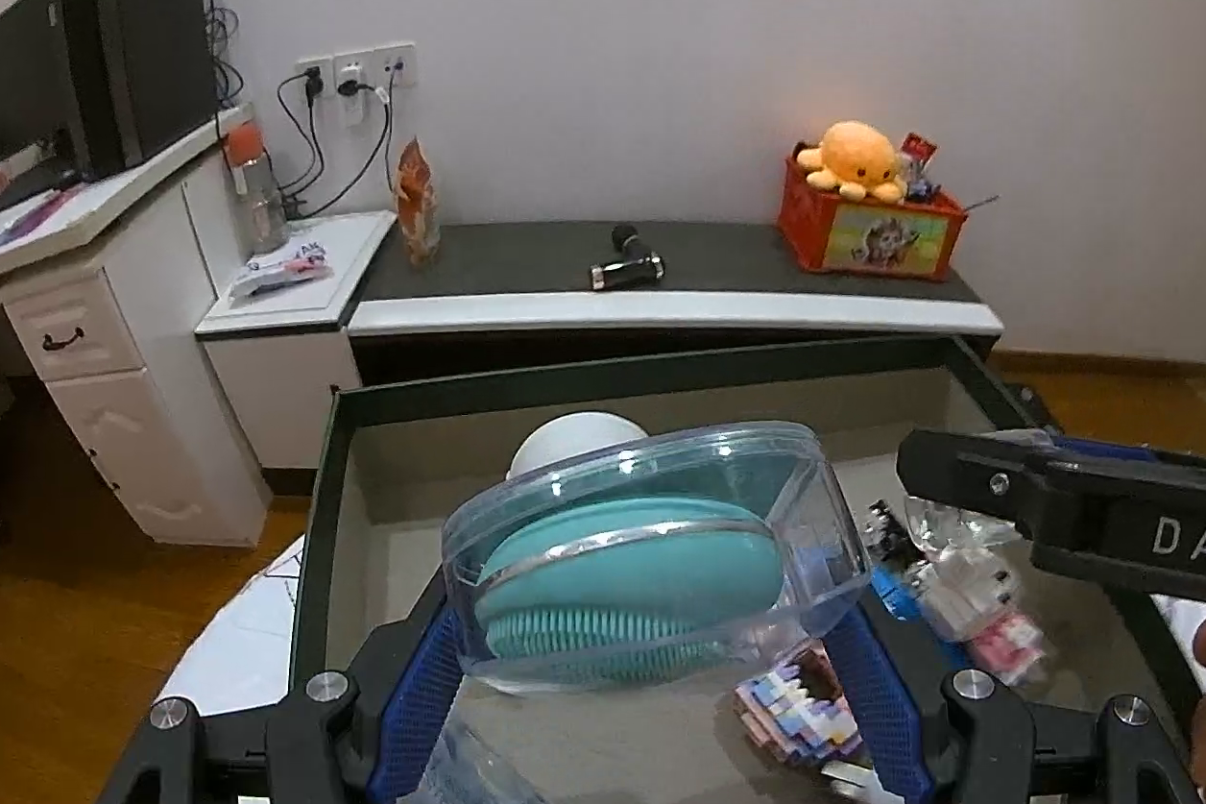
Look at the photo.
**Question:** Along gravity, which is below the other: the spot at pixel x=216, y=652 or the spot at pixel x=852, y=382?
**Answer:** It's the spot at pixel x=216, y=652.

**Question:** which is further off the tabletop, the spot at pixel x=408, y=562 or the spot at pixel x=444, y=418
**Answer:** The spot at pixel x=444, y=418 is higher.

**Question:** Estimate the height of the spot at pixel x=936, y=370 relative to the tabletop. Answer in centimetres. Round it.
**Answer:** It's 4 centimeters up.

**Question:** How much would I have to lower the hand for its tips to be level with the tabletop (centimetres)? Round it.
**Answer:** The tips are 8 centimeters up.

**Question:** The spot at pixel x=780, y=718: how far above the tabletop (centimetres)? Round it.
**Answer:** It's 2 centimeters up.

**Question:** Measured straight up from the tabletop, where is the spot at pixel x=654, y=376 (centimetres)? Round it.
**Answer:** Its height is 5 centimeters.

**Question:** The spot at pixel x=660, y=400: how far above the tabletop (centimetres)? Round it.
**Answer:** It's 4 centimeters up.

